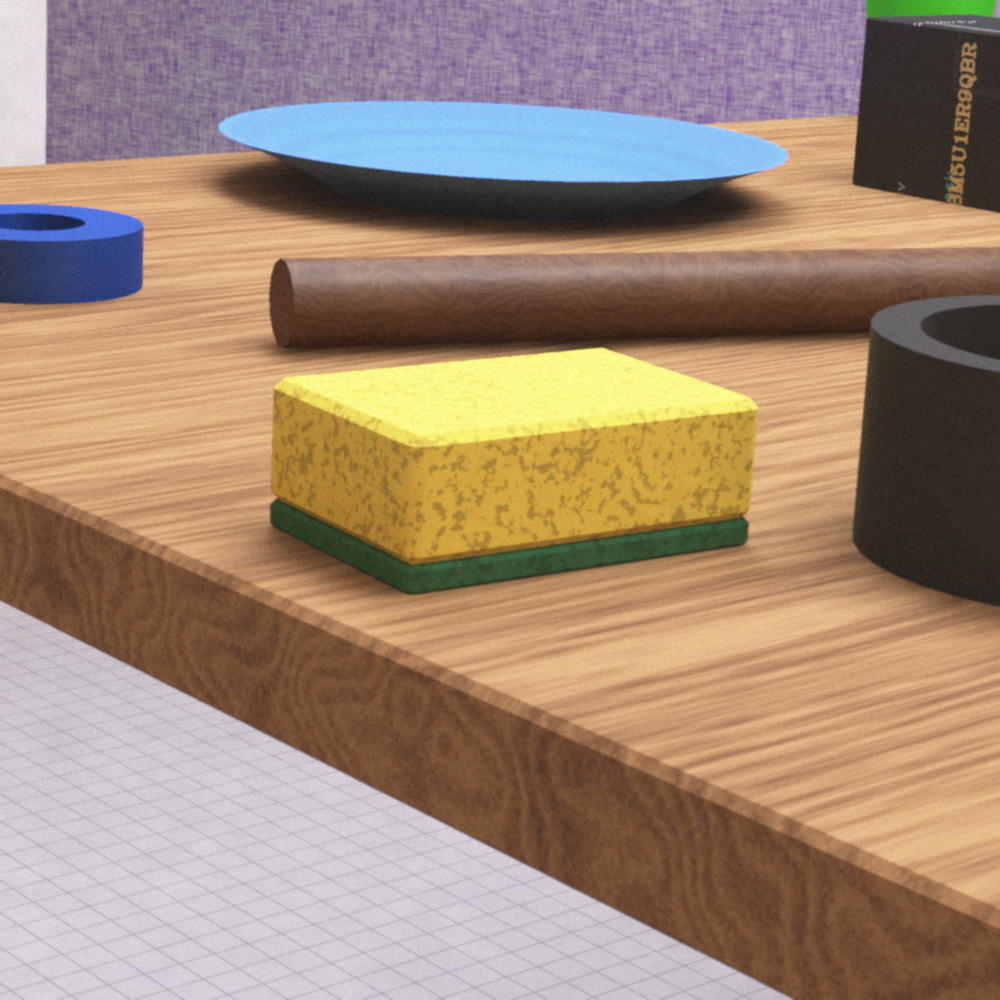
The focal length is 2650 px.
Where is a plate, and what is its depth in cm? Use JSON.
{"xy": [502, 155], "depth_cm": 110.9}
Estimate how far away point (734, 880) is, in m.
0.431
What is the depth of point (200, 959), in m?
2.114
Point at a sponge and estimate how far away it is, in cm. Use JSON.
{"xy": [509, 467], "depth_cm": 53.0}
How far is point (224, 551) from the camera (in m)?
0.549
